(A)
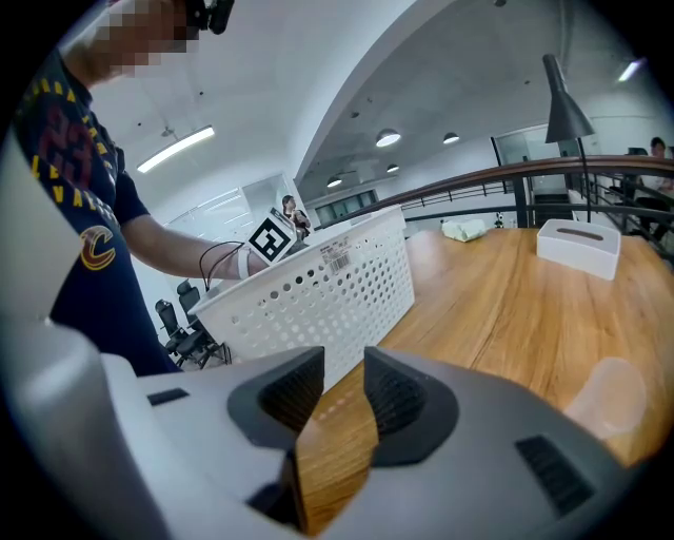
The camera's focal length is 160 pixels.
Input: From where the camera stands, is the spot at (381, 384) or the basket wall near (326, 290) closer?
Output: the spot at (381, 384)
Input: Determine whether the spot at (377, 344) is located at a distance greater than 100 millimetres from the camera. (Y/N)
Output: Y
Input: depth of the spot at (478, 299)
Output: approx. 257 millimetres
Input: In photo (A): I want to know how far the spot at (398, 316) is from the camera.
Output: approx. 291 millimetres
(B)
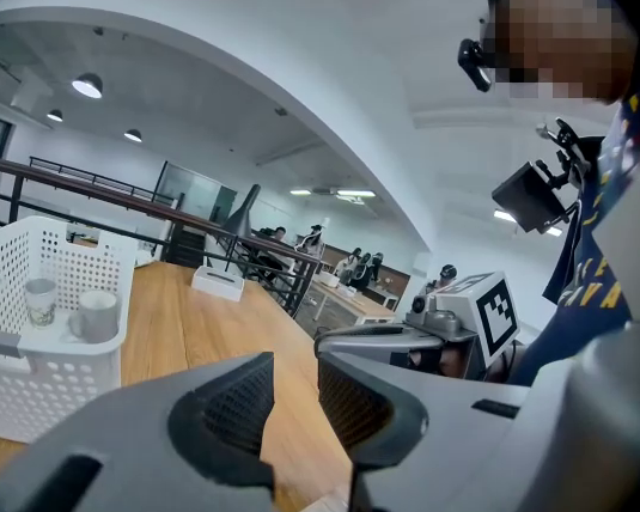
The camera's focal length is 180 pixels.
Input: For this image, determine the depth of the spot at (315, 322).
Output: approx. 2780 millimetres
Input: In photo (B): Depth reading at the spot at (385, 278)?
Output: approx. 4747 millimetres
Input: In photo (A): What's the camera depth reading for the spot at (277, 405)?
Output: approx. 61 millimetres
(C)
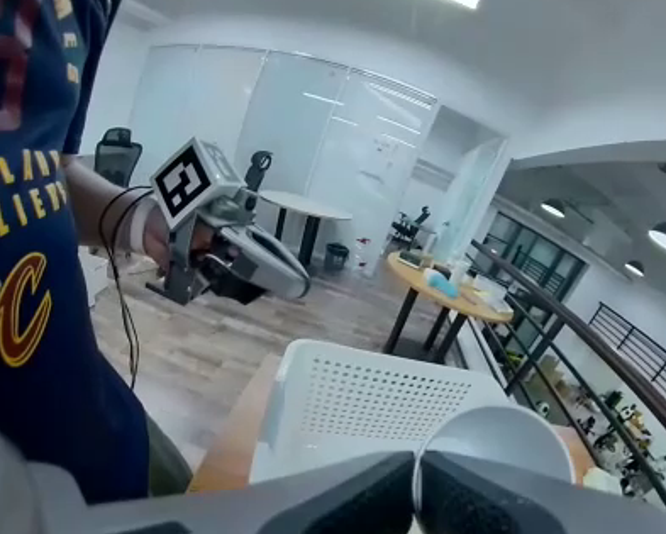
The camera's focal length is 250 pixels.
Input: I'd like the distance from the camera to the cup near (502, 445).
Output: approx. 85 millimetres
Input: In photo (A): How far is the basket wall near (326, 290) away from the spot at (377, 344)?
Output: approx. 159 millimetres
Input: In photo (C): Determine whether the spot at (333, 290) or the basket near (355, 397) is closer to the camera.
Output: the basket near (355, 397)
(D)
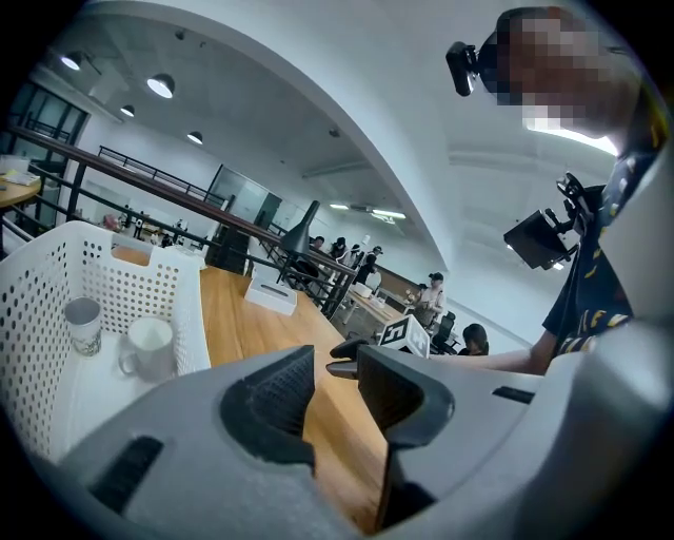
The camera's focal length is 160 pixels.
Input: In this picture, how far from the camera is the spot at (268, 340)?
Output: approx. 450 millimetres
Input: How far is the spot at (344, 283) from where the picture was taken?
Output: approx. 1799 millimetres
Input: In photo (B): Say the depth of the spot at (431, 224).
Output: approx. 3594 millimetres
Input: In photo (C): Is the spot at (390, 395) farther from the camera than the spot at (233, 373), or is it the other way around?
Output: the spot at (233, 373)
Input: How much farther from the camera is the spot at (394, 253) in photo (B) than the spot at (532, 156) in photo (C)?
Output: 2561 millimetres
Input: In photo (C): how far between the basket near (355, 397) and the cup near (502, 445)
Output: approx. 322 millimetres
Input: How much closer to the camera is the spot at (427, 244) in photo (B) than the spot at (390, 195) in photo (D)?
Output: 700 millimetres
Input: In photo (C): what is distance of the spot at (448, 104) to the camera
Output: approx. 2610 millimetres
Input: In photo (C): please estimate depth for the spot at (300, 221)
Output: approx. 3312 millimetres
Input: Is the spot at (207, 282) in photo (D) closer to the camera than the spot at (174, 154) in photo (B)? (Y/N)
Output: Y
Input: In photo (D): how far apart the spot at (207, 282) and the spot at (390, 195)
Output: approx. 4904 millimetres
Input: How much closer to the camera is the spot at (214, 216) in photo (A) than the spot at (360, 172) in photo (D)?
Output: 1490 millimetres
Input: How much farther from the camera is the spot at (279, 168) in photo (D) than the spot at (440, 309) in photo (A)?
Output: 4580 millimetres
